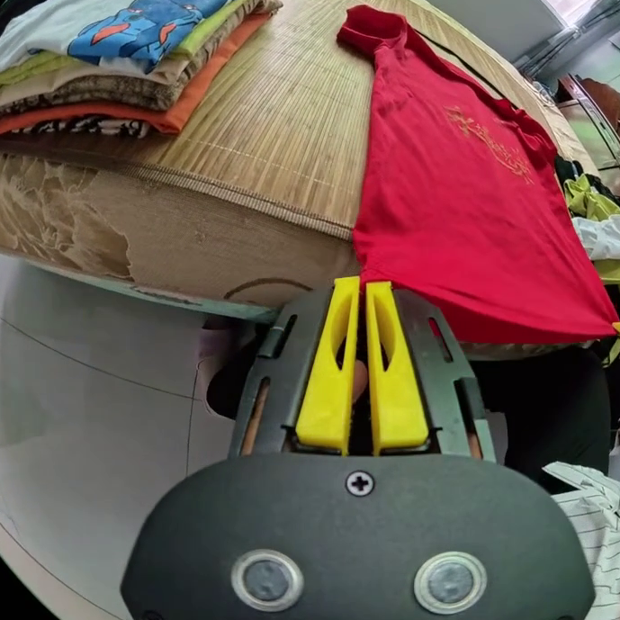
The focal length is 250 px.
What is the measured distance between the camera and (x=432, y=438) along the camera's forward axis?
61mm

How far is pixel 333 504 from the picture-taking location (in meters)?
0.05

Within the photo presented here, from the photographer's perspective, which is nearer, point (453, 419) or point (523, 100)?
point (453, 419)

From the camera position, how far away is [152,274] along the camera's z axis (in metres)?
0.28

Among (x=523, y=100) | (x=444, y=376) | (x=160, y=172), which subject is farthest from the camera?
(x=523, y=100)

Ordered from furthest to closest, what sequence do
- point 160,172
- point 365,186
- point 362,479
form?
point 365,186, point 160,172, point 362,479

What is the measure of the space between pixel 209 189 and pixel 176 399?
672 millimetres

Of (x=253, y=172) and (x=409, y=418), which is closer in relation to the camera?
(x=409, y=418)

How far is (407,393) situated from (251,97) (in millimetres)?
317

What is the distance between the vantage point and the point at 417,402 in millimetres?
68

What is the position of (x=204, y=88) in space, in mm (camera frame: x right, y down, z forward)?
(-125, -224, 194)

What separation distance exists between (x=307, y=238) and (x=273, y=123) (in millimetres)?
133

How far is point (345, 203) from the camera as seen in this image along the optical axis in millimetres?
232

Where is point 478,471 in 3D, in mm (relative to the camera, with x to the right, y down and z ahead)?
(37, 40, 44)

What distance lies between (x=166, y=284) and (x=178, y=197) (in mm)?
140

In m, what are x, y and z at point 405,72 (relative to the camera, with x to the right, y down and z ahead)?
(0.152, -0.431, 0.307)

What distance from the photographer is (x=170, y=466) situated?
24.51 inches

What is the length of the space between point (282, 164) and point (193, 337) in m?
0.64

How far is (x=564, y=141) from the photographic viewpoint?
728 mm

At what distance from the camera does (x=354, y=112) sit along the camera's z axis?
261mm

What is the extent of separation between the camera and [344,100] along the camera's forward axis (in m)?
0.26

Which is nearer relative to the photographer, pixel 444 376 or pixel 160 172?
pixel 444 376
